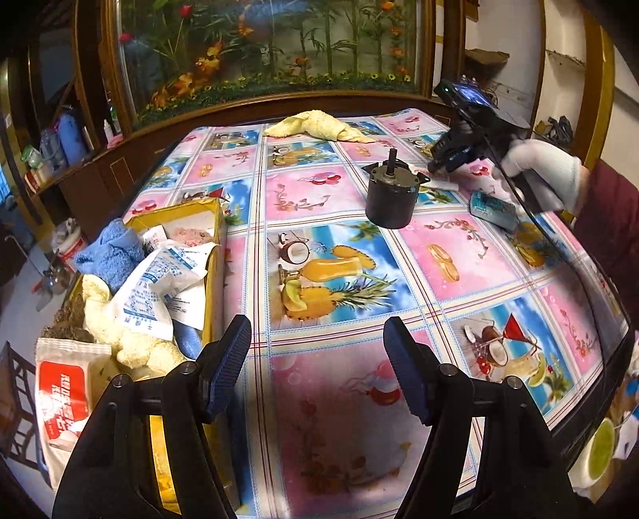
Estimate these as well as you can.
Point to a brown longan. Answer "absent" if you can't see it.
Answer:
absent
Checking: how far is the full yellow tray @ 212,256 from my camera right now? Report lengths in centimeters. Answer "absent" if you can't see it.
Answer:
The distance between the lens and the full yellow tray @ 212,256 is 18.6cm.
